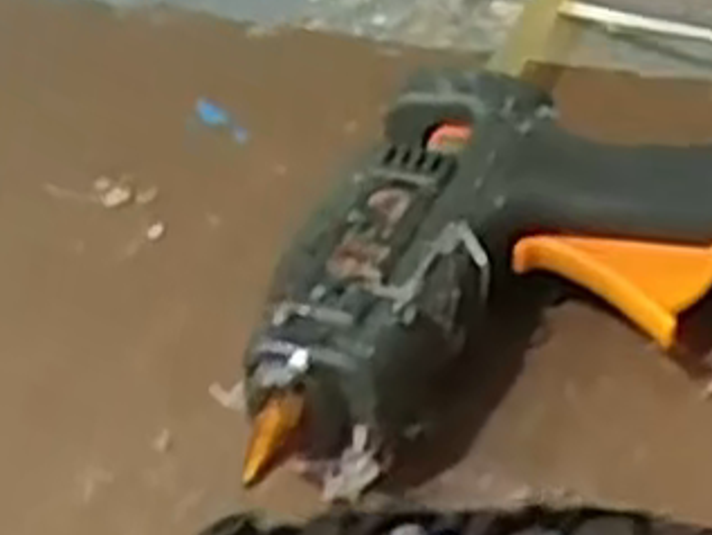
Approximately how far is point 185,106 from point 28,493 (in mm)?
178

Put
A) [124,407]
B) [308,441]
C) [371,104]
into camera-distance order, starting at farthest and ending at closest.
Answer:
[371,104] > [124,407] > [308,441]

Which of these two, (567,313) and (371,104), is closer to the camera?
(567,313)

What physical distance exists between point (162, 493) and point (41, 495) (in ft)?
0.12

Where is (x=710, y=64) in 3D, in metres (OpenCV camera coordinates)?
(0.126, -0.072, 0.549)

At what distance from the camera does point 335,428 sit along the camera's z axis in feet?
1.27

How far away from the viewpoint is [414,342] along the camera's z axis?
391mm

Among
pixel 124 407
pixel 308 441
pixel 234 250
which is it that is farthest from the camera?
pixel 234 250

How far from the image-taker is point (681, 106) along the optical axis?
0.57m

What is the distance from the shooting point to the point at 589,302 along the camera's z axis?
448mm

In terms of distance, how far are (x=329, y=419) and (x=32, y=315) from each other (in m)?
0.13

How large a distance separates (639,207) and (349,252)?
90 millimetres

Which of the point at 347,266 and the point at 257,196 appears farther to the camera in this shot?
the point at 257,196

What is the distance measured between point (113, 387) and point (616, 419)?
0.14 meters

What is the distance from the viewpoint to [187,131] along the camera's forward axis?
54.1 cm

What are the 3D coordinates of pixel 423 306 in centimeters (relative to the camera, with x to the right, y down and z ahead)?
(1.7, 1.0, 39.8)

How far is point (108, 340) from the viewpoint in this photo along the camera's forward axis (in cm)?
46.1

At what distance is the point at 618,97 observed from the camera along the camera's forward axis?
0.57 m

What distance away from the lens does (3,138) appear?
1.757 feet

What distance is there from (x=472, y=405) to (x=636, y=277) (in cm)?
6.4

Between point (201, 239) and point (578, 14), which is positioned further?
point (578, 14)

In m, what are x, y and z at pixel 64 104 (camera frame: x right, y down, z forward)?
(-0.103, -0.057, 0.552)

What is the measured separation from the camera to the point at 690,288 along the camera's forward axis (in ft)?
1.47
